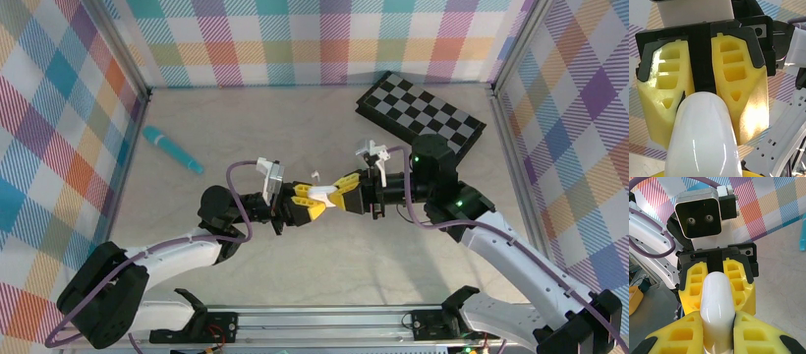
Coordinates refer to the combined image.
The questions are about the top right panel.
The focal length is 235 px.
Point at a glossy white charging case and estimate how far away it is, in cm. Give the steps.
Position in the image: (703, 149)
Edge pixels: (664, 165), (740, 165)
Size in pixels = 740 - 664 = 76 px
Real size ≈ 2.1 cm
Depth = focal length * real size / size in pixels = 235 * 2.1 / 76 = 6.5 cm
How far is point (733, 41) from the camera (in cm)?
12.8
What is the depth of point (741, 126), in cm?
9.5
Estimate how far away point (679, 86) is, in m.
0.107
